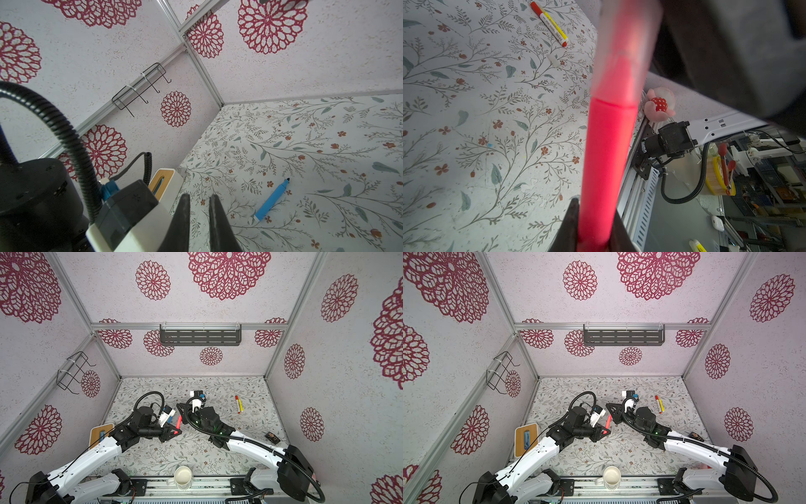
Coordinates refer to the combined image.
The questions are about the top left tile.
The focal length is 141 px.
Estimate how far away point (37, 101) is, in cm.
8.2
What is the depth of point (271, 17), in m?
0.439
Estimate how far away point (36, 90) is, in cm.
43.0
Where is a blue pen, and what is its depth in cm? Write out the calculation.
Position in the image: (272, 199)
Edges: (256, 220), (289, 180)
Size in pixels = √((289 - 256)² + (220 - 180)²) = 52 px
Actual size ≈ 11.9 cm
Depth = focal length × actual size / size in pixels = 141 × 11.9 / 52 = 32.3 cm
